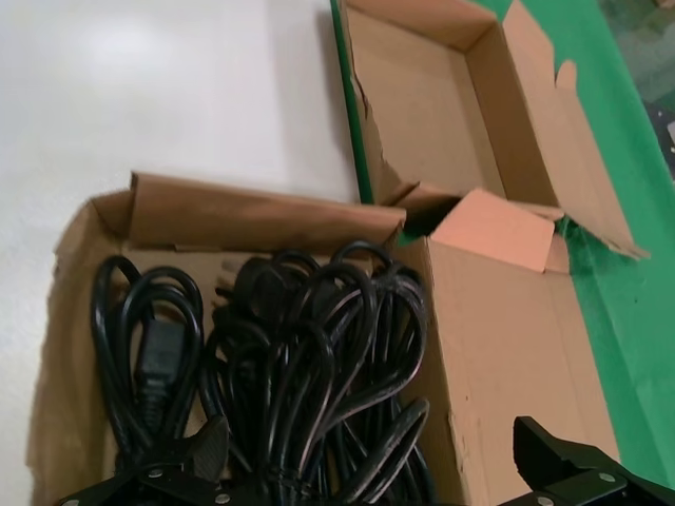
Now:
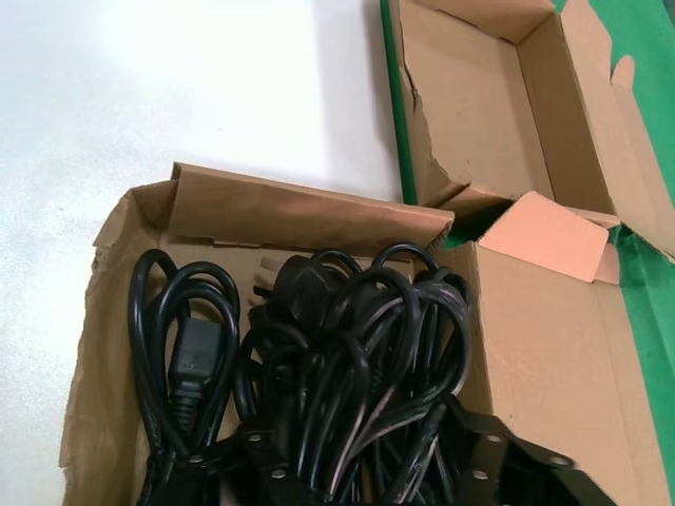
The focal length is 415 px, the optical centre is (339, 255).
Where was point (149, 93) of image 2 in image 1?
[107, 106]
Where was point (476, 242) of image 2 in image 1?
[428, 238]
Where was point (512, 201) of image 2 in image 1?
[459, 198]
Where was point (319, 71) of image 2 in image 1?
[274, 81]
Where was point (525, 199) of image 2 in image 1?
[471, 196]
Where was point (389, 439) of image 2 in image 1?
[351, 423]
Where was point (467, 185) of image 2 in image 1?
[417, 184]
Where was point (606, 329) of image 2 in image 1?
[558, 315]
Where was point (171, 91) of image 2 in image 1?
[129, 103]
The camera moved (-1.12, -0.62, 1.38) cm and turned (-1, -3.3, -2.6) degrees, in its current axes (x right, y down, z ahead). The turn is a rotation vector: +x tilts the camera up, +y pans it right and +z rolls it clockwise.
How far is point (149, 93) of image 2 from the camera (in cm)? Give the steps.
In image 1: (107, 106)
Lens distortion: small
With the camera's turn undone = (107, 106) rotated by (1, 3.3, 2.6) degrees = (143, 93)
Shift in x = 143 - 149 = -6 px, too small to triangulate
Depth ≈ 26.6 cm
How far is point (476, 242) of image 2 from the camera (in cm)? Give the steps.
In image 1: (428, 238)
Lens distortion: small
With the camera's turn undone = (428, 238) rotated by (1, 3.3, 2.6) degrees = (454, 235)
Shift in x = 454 - 476 = -22 px
Pixels from centre = 454 - 339 = 115 px
Depth = (focal length × move right - pixels from centre × move ahead) / shift = (415 × (-1.12) - 115 × 1.38) / (-22) = (-464.8 - 158.7) / (-22) = -623.5 / (-22) = 28.3 cm
